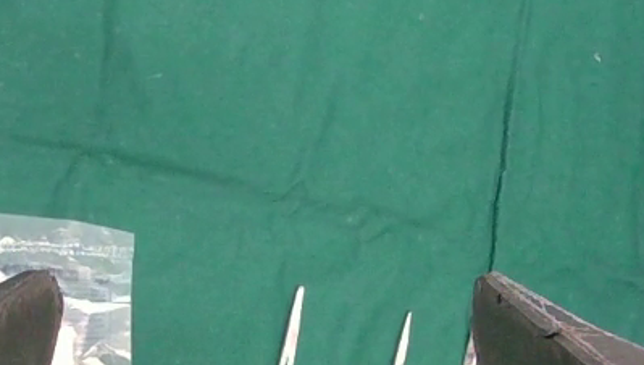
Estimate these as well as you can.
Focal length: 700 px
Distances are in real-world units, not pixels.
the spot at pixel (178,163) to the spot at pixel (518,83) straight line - 27.7 cm
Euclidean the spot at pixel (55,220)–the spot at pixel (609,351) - 32.1 cm
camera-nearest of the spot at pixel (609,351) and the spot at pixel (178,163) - The spot at pixel (609,351)
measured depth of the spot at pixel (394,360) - 47.3 cm
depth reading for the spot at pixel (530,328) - 11.5 cm
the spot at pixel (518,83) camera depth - 54.2 cm
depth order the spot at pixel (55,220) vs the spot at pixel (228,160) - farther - The spot at pixel (228,160)
